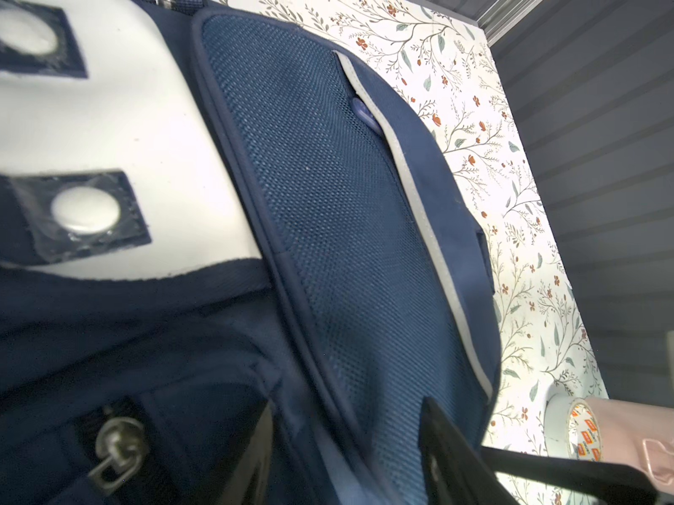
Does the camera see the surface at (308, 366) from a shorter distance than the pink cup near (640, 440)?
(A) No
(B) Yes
(B) Yes
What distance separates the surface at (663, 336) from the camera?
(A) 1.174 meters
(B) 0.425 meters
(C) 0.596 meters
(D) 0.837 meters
(B) 0.425 meters
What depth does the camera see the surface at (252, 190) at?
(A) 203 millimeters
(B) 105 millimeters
(B) 105 millimeters
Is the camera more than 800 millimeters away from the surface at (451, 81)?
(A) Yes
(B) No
(B) No
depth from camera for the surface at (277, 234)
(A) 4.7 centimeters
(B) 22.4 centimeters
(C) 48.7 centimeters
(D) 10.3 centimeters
(D) 10.3 centimeters
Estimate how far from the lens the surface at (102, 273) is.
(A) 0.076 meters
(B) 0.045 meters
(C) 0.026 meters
(A) 0.076 meters
